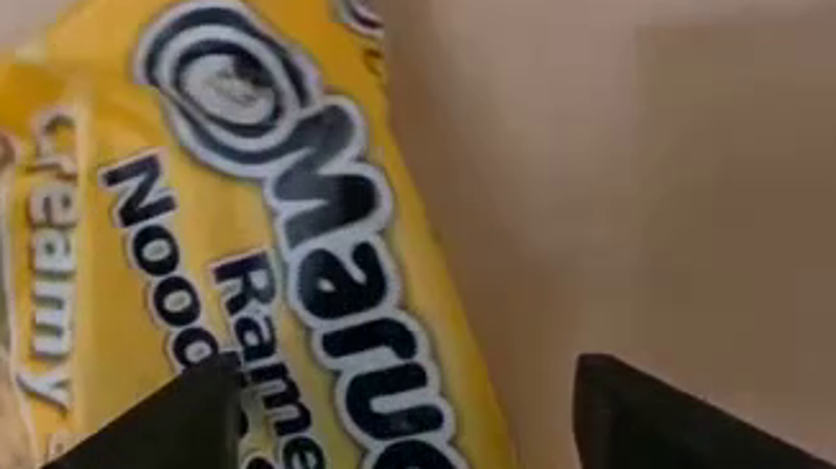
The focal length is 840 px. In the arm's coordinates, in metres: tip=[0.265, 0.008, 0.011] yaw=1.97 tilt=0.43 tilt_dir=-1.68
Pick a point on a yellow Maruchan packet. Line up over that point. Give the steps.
Yellow Maruchan packet: at (267, 290)
Going straight down, the gripper lands at: (421, 383)
Error right in the picture ≈ -0.016 m
Error up in the picture ≈ 0.013 m
Picture right, in the arm's axes = (cos(yaw), sin(yaw)) = (cos(1.97), sin(1.97)) = (-0.389, 0.921)
Picture up, in the arm's axes = (-sin(yaw), cos(yaw)) = (-0.921, -0.389)
Move = error right × picture right + error up × picture up = -0.016 × (-0.389, 0.921) + 0.013 × (-0.921, -0.389) = (-0.006, -0.020) m
New position = tip + move = (0.265, 0.008) + (-0.006, -0.020) = (0.259, -0.012) m
Distance to move = √((-0.006)² + (-0.020)²) = 0.021 m
Lined up already (within 0.02 m)? 0.021 ≥ 0.02, so no
